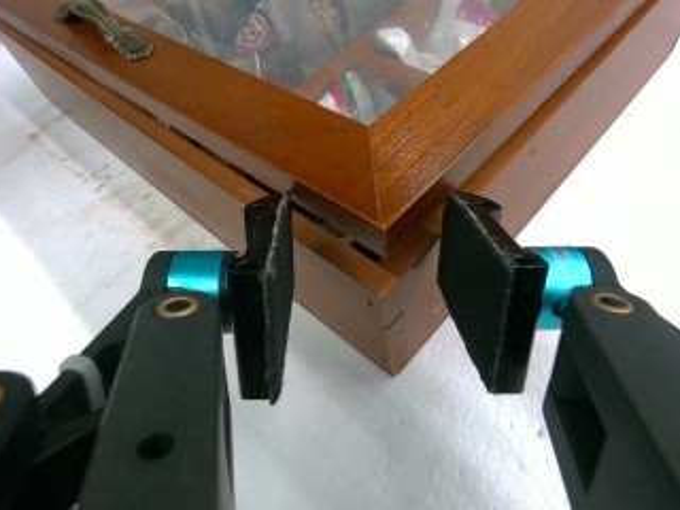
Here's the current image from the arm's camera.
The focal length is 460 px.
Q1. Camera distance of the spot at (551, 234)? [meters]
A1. 0.162 m

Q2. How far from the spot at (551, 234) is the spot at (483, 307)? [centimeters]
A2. 9.3 cm

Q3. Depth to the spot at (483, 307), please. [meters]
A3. 0.084 m

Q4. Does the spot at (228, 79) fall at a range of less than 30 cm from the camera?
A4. yep

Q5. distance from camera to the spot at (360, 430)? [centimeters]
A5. 13.3 cm

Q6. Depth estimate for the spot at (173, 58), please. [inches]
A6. 5.7 in

